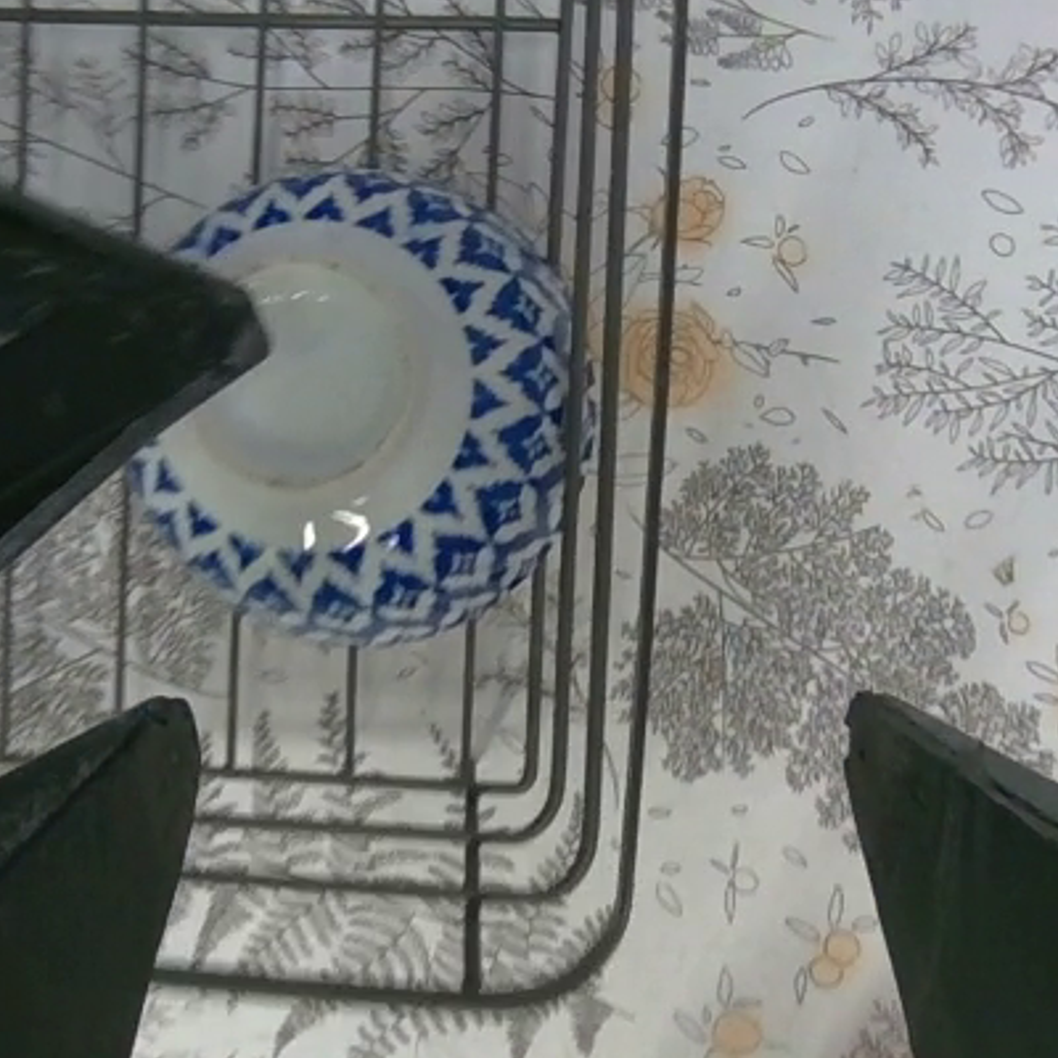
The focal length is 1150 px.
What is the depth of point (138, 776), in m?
0.13
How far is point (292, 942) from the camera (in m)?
0.31
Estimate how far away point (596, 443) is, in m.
0.30
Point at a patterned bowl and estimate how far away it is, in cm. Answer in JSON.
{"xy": [345, 488], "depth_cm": 23.4}
